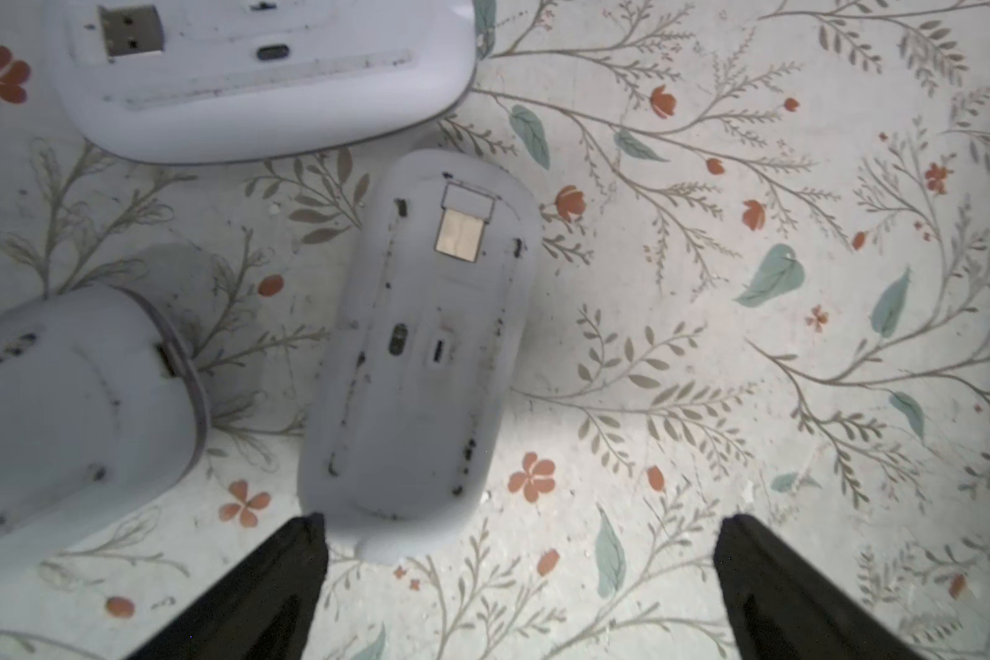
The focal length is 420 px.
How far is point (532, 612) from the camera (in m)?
0.148
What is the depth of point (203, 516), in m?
0.128
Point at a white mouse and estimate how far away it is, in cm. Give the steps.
Position in the image: (402, 426)
Edge pixels: (332, 336), (510, 382)
Span in pixels = √((510 − 332)² + (382 − 336)²) = 184 px
Real span ≈ 5.1 cm
Distance from the camera = focal length × real span / span in pixels = 420 × 5.1 / 184 = 11.6 cm
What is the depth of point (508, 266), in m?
0.124
